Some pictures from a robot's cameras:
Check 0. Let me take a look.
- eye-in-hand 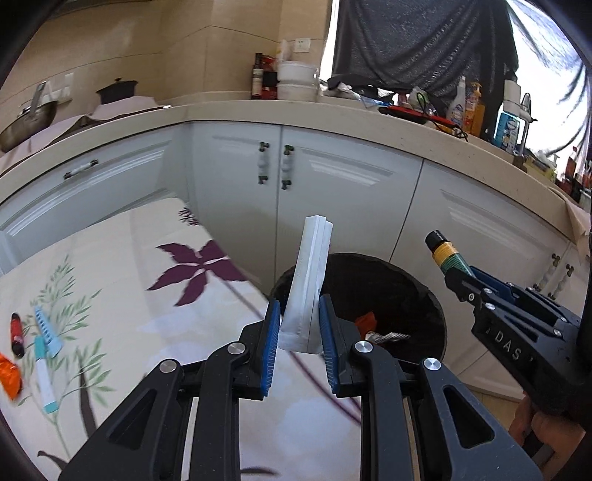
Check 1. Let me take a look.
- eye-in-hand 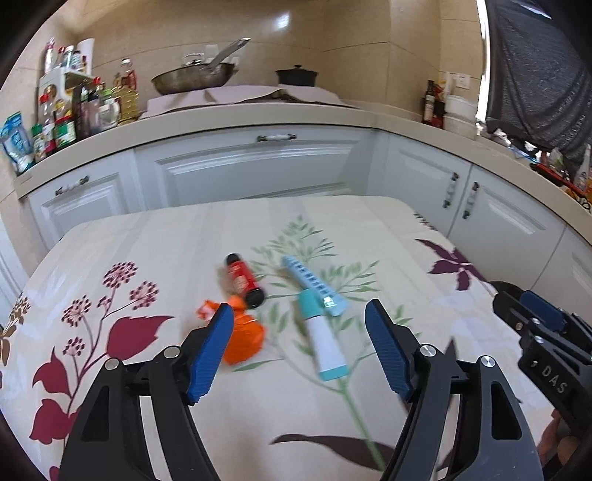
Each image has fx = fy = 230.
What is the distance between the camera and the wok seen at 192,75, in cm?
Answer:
about 50 cm
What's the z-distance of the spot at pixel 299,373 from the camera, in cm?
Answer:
about 16 cm
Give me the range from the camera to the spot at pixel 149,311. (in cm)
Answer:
about 19 cm
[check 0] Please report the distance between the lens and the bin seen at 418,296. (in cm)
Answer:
about 34 cm
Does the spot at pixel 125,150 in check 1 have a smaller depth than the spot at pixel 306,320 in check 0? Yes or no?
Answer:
no
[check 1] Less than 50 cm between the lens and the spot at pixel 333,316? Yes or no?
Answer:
yes
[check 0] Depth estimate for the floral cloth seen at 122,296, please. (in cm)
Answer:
about 19 cm
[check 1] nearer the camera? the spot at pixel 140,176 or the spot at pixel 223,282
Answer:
the spot at pixel 223,282
